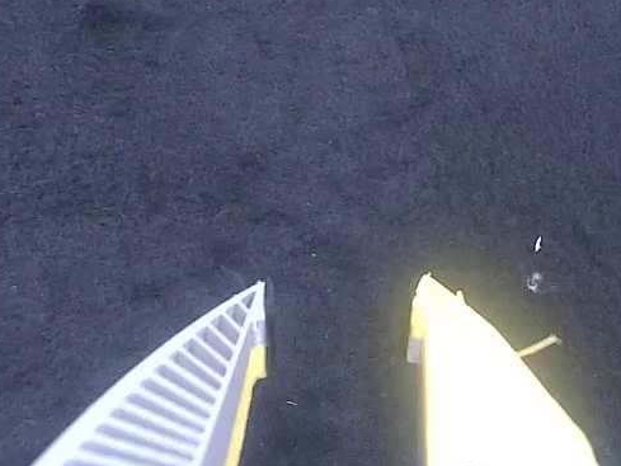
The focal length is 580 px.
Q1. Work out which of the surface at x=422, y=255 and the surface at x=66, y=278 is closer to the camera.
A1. surface at x=66, y=278

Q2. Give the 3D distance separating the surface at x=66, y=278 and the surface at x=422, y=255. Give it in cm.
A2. 12.1

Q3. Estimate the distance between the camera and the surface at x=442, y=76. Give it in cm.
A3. 23.9

